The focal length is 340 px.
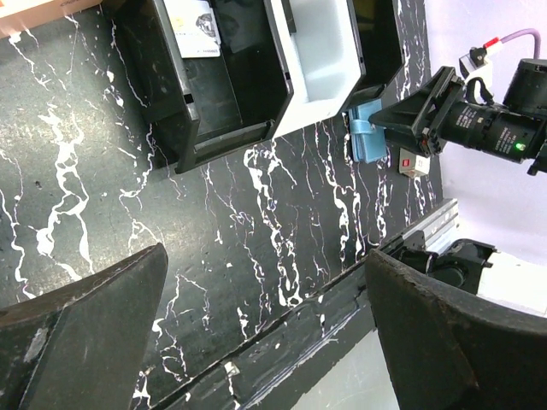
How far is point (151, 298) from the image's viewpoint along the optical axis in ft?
0.427

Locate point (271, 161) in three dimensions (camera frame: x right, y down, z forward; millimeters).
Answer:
(5, -57, 410)

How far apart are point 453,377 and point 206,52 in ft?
1.124

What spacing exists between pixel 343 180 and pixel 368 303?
21.5 cm

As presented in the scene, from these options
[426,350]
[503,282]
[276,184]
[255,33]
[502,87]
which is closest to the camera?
[426,350]

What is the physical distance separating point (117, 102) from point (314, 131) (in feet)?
0.860

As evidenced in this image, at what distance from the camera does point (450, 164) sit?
2.513 feet

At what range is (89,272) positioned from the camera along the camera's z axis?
0.915ft

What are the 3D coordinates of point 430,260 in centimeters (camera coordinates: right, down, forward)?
(27.4, 8.9, 56.0)

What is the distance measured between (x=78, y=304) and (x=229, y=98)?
31.8 centimetres

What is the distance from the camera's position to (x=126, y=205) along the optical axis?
0.298 metres

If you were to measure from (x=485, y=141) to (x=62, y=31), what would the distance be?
1.582 ft

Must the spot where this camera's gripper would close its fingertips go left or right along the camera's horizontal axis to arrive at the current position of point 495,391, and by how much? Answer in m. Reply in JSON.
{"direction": "right", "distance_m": 0.046}

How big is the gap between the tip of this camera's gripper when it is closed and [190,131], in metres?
0.147

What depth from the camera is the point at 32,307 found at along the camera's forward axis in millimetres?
77

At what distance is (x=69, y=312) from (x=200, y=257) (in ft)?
0.901

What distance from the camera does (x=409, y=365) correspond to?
0.098 m

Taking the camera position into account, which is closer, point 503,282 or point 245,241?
point 245,241

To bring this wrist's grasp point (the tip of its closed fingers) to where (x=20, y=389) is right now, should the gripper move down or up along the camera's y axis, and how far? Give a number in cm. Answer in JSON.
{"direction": "down", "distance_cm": 1.7}

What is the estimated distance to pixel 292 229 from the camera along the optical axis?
0.440 metres

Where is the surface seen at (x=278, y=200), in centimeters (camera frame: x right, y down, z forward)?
(1.4, -0.9, 42.0)

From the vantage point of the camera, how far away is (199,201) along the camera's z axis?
1.138 feet

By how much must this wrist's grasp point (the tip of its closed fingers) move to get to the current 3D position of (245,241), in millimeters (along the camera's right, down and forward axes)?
(-23, 20, 239)

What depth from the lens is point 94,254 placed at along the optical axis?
0.281 m

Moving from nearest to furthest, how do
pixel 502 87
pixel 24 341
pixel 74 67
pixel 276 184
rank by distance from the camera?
pixel 24 341, pixel 74 67, pixel 276 184, pixel 502 87

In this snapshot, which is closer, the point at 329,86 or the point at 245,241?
the point at 245,241
